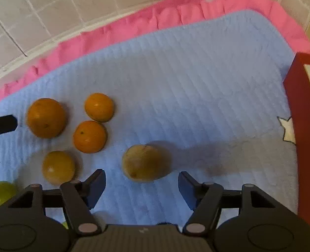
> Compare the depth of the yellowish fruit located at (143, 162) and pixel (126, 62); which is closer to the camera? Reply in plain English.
The yellowish fruit located at (143, 162) is nearer.
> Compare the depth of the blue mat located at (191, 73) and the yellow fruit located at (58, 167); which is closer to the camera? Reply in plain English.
The yellow fruit is nearer.
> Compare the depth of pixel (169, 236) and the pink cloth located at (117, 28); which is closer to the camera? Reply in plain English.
Pixel (169, 236) is nearer.
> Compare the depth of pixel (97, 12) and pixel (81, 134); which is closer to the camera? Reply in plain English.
Pixel (81, 134) is nearer.
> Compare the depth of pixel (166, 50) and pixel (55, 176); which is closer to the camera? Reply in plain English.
Pixel (55, 176) is nearer.
